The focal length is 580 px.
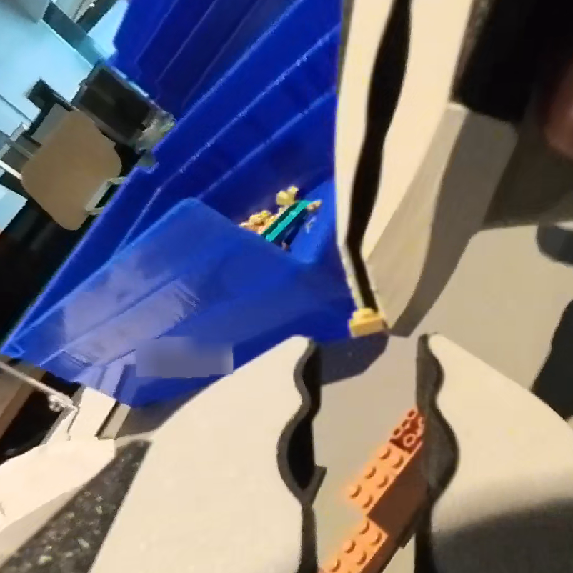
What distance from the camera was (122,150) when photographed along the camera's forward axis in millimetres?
2952

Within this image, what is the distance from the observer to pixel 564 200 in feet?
0.409

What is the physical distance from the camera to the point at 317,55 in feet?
1.346

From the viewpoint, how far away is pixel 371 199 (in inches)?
5.76

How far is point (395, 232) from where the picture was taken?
0.404 ft

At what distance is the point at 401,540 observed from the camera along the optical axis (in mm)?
178

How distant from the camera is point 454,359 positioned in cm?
11.0

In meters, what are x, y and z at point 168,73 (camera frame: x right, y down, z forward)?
(-0.120, -0.227, 0.728)

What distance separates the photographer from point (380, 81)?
0.142m

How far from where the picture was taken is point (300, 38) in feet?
1.360
